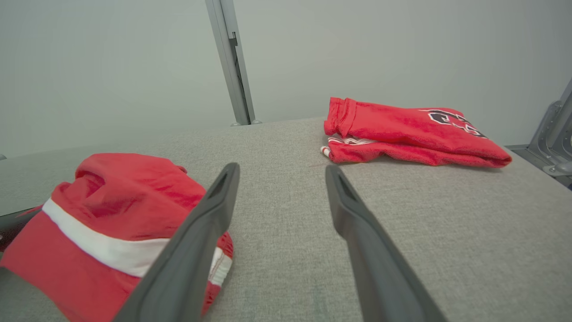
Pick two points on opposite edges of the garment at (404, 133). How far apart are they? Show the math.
Physical size ≈ 19.8 cm
Edges: (324, 129), (489, 139)
Apparent size = √((489 - 324)² + (139 - 129)²) = 165 px
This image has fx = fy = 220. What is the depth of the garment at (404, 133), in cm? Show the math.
Depth = focal length × physical size / apparent size = 220 × 19.8 / 165 = 26.4 cm
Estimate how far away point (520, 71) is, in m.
0.61
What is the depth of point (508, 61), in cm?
59.3
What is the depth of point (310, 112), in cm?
69.4
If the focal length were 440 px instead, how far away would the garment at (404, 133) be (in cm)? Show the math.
Depth = focal length × physical size / apparent size = 440 × 19.8 / 165 = 52.8 cm
